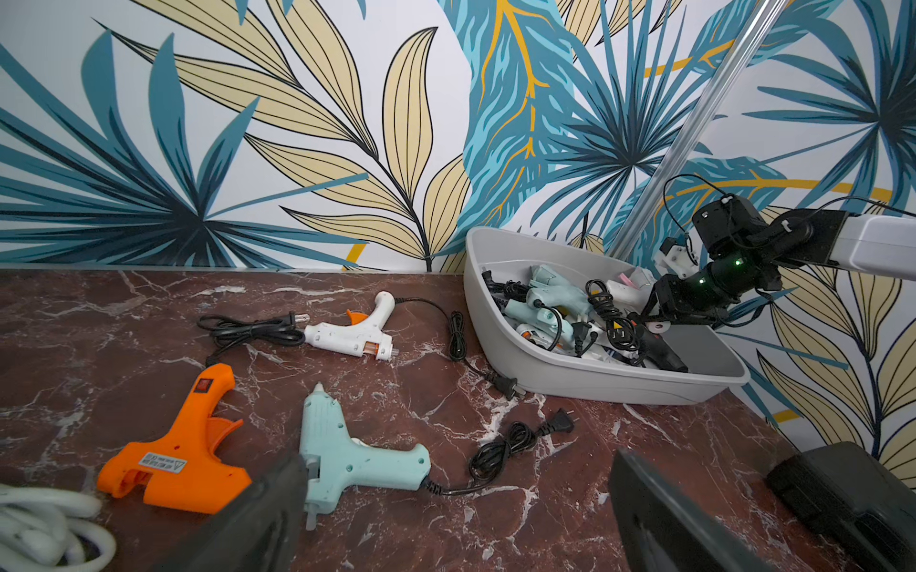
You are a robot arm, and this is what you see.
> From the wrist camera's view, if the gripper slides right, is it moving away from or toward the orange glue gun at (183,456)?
away from
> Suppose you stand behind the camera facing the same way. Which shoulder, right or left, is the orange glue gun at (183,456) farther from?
right
